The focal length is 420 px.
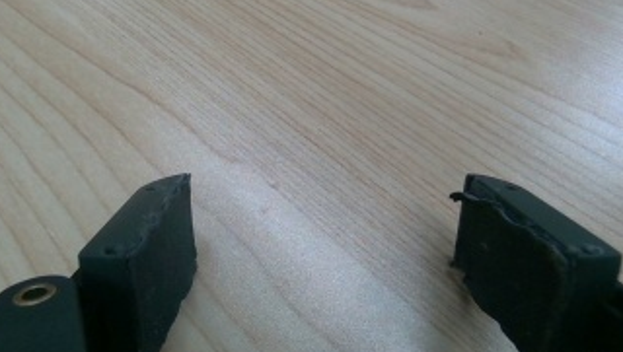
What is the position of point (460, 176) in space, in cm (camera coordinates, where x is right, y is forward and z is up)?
(4.1, 12.0, 0.0)

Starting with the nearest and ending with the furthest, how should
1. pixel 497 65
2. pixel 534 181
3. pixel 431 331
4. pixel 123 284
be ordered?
pixel 123 284
pixel 431 331
pixel 534 181
pixel 497 65

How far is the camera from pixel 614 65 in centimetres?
14.4

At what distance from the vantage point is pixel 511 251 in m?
0.075

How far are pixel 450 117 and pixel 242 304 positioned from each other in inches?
3.22

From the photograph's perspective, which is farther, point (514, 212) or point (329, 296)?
point (329, 296)

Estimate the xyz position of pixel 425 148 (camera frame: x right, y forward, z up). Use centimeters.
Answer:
(3.3, 12.4, 0.8)

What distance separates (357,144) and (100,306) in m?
0.083

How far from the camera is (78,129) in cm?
12.3

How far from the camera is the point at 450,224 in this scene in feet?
0.368

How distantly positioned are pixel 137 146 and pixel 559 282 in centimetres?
10.7

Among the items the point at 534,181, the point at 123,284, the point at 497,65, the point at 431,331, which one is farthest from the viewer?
the point at 497,65

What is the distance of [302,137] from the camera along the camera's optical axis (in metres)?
0.125

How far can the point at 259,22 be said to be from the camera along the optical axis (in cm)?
14.9

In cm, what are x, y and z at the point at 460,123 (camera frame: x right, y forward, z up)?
(4.5, 12.9, 1.6)

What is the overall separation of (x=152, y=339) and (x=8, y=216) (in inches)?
2.78

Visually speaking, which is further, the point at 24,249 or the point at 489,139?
the point at 489,139

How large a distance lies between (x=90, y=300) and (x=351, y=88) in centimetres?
9.9

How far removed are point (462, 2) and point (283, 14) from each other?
66mm

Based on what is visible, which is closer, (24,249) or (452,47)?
(24,249)

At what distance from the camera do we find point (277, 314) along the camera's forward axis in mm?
99

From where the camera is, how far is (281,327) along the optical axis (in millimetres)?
97

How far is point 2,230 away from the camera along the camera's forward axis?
10.6cm
